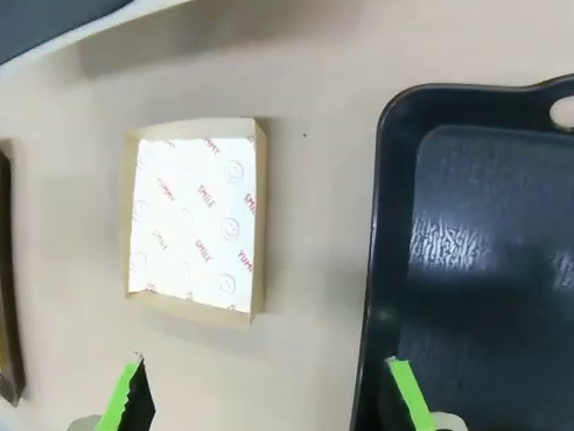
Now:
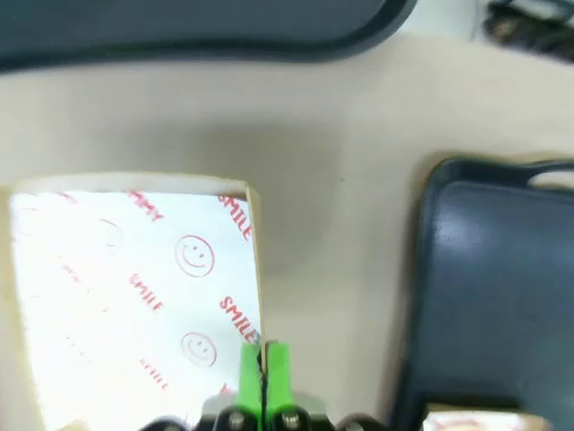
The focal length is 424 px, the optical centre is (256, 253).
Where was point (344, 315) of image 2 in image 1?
[305, 301]
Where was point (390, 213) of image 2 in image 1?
[353, 171]
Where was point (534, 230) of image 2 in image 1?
[564, 192]
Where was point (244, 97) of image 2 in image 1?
[206, 61]
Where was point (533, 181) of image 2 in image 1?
[555, 116]
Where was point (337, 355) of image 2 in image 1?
[299, 352]
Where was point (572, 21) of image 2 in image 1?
out of view
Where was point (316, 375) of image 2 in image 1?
[277, 374]
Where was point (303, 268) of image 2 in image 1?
[259, 239]
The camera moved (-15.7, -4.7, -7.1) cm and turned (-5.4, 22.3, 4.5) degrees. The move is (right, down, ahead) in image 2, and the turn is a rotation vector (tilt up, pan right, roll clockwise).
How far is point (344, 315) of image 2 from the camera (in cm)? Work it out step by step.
In image 1: (305, 301)
Lens distortion: small
Corrected for the turn = (305, 301) rotated by (5.4, -22.3, -4.5) degrees = (139, 264)
Disparity in x = 139 - 344 = -205 px
Pixels from centre = 139 - 256 = -117 px
Depth = (focal length * move right - pixels from centre * move ahead) / disparity = (424 * (-15.7) - (-117) * (-7.1)) / (-205) = (-6656.8 - 830.7) / (-205) = -7487.5 / (-205) = 36.5 cm
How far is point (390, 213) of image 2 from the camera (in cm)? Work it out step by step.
In image 1: (353, 171)
Lens distortion: small
Corrected for the turn = (353, 171) rotated by (5.4, -22.3, -4.5) degrees = (178, 128)
Disparity in x = 178 - 390 = -212 px
Pixels from centre = 178 - 256 = -78 px
Depth = (focal length * move right - pixels from centre * move ahead) / disparity = (424 * (-15.7) - (-78) * (-7.1)) / (-212) = (-6656.8 - 553.8) / (-212) = -7210.6 / (-212) = 34.0 cm
